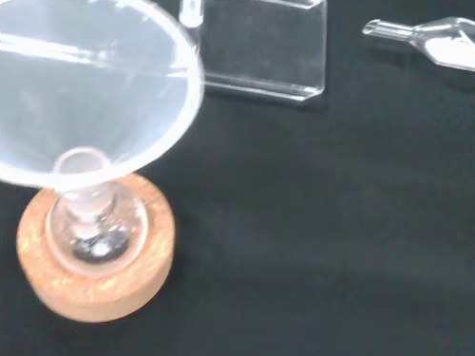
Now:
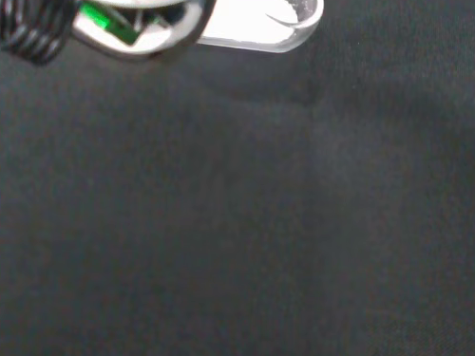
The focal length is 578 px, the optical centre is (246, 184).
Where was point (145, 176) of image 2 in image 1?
[430, 122]
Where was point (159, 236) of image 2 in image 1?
[442, 148]
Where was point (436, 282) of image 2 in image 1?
out of view
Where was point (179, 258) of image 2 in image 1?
[453, 158]
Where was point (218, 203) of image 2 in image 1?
[465, 137]
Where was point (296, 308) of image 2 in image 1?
out of view
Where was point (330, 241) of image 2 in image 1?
out of view
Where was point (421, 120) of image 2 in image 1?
out of view
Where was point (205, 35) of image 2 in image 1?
[444, 61]
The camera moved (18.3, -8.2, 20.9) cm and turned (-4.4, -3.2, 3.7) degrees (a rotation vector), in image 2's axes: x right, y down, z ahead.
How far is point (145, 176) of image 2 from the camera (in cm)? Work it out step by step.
Match in image 1: (430, 122)
Lens distortion: small
Corrected for the turn = (430, 122) rotated by (4.4, 3.2, -3.7) degrees = (463, 62)
Shift in x = 463 - 145 = 318 px
Pixels from centre = 463 - 246 = 217 px
Depth = (focal length * move right - pixels from centre * move ahead) / shift = (578 * 18.3 - 217 * 20.9) / 318 = (10577.4 - 4535.3) / 318 = 6042.1 / 318 = 19.0 cm
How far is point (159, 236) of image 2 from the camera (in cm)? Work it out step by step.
Match in image 1: (442, 148)
Lens distortion: small
Corrected for the turn = (442, 148) rotated by (4.4, 3.2, -3.7) degrees = (476, 88)
Shift in x = 476 - 159 = 317 px
Pixels from centre = 476 - 246 = 230 px
Depth = (focal length * move right - pixels from centre * move ahead) / shift = (578 * 18.3 - 230 * 20.9) / 317 = (10577.4 - 4807) / 317 = 5770.4 / 317 = 18.2 cm
